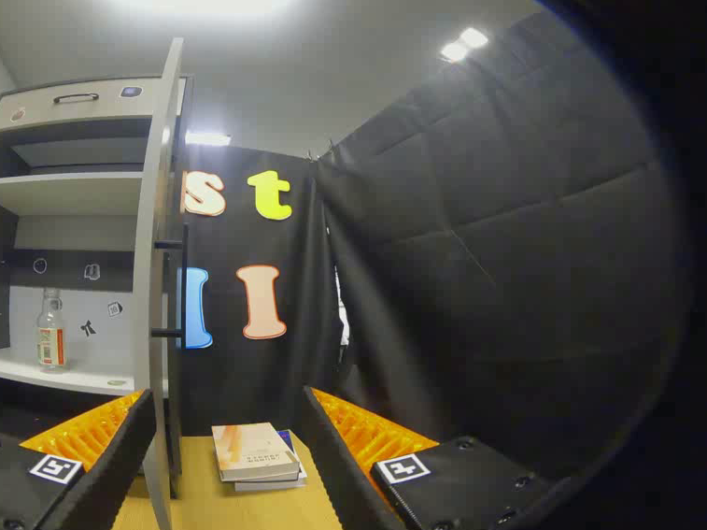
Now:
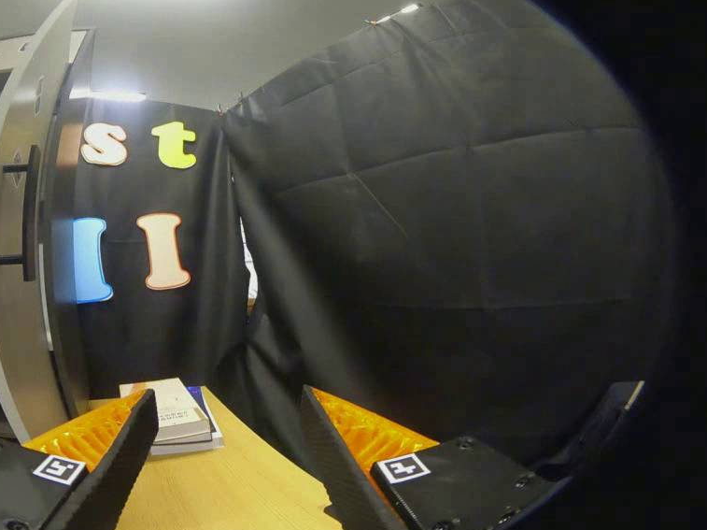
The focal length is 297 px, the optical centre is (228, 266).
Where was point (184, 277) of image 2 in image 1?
[280, 328]
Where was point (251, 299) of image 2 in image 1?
[342, 350]
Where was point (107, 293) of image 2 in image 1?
[207, 341]
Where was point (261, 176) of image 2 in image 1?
[356, 229]
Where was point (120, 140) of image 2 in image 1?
[218, 190]
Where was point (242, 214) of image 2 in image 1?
[337, 267]
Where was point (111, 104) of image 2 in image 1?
[206, 151]
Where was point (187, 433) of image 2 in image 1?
[276, 473]
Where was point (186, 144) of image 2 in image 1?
[281, 194]
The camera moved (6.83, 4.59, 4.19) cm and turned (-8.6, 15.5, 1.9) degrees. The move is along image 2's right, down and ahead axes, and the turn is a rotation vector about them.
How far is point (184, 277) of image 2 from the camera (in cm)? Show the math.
Match in image 1: (280, 328)
Lens distortion: too large to triangulate
Depth ~ 111.8 cm
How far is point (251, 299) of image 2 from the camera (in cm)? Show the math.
Match in image 1: (342, 350)
Lens distortion: too large to triangulate
Depth ~ 123.1 cm
